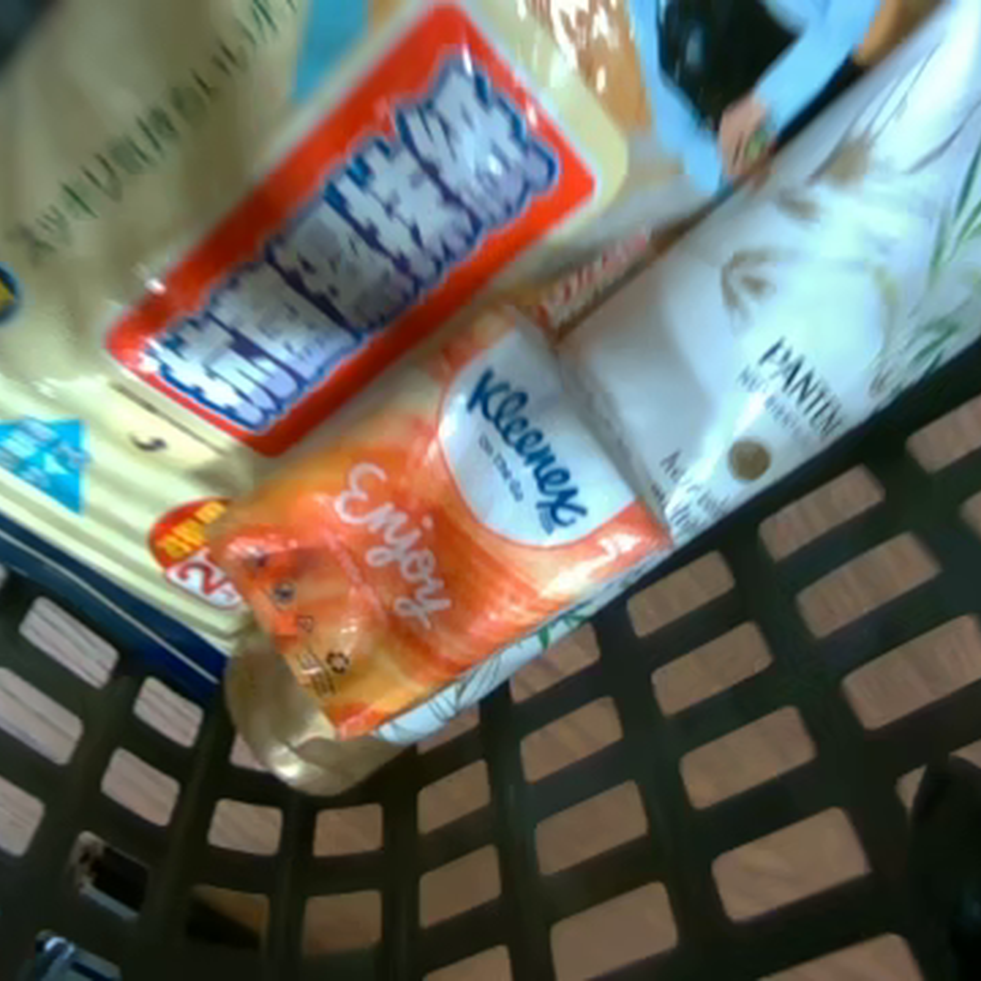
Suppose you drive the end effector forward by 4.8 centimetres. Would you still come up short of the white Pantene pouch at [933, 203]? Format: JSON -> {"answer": true}
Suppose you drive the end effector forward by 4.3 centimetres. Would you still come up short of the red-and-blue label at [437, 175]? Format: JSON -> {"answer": true}
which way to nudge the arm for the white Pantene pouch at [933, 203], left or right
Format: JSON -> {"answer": "right"}
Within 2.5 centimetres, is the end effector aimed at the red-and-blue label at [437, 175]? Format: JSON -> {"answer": false}
